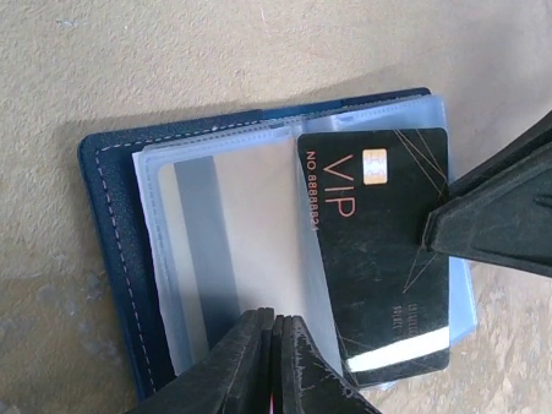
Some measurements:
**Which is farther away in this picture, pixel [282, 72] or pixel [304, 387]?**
pixel [282, 72]

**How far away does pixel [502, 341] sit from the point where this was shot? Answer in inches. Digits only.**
10.8

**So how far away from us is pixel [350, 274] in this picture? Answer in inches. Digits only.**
6.7

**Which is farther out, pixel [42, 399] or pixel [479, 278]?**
pixel [479, 278]

